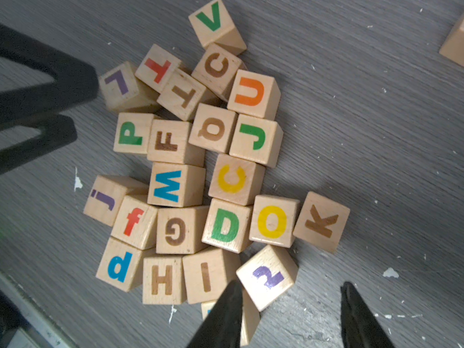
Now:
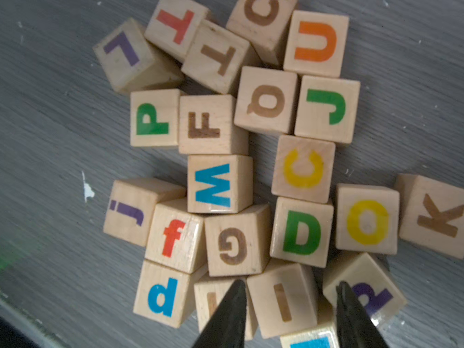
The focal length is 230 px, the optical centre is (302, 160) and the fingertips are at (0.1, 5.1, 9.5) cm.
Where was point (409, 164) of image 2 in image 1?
[319, 185]
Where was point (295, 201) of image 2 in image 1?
[223, 202]
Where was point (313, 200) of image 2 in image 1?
[235, 202]
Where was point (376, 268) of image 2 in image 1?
[274, 256]
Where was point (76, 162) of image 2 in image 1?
[73, 159]
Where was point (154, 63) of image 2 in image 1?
[139, 93]
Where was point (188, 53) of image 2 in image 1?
[163, 90]
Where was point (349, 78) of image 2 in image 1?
[270, 119]
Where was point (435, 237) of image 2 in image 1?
[316, 236]
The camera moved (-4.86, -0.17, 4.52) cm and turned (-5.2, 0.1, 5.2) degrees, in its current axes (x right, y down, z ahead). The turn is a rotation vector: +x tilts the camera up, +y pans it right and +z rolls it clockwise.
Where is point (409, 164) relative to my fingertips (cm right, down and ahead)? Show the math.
In image 1: (319, 185)
Lens distortion: small
Corrected for the turn = (319, 185) rotated by (5.2, -0.1, -5.2) degrees = (320, 162)
Shift in x = 320 - 409 = -89 px
Pixels from centre = 320 - 302 = 18 px
Depth = (focal length · move right - pixels from centre · move ahead) / shift = (230 · (-4.86) - 18 · 4.52) / (-89) = (-1117.8 - 81.36) / (-89) = -1199.16 / (-89) = 13.5 cm
Right of the camera = (x - centre x) · depth / focal length = (409 - 302) · 13.5 / 230 = 6.3 cm
Down from the camera = (y - centre y) · depth / focal length = (164 - 160) · 13.5 / 230 = 0.2 cm
Offset = (right, down, depth) - fingertips = (6.3, 0.2, 13.5) - (0.1, 5.1, 9.5) = (6.2, -4.9, 4.0) cm
Is that point where the fingertips would close? no
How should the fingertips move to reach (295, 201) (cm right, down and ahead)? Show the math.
In image 1: (223, 202)
Lens distortion: small
Corrected for the turn = (223, 202) rotated by (5.2, -0.1, -5.2) degrees = (227, 188)
Shift in x = 227 - 295 = -68 px
Pixels from centre = 227 - 302 = -75 px
Depth = (focal length · move right - pixels from centre · move ahead) / shift = (230 · (-4.86) - (-75) · 4.52) / (-68) = (-1117.8 - (-339)) / (-68) = -778.8 / (-68) = 11.5 cm
Right of the camera ≈ -0.3 cm
Down from the camera ≈ 1.9 cm
Offset = (right, down, depth) - fingertips = (-0.3, 1.9, 11.5) - (0.1, 5.1, 9.5) = (-0.4, -3.2, 2.0) cm
Is that point where the fingertips would close? no
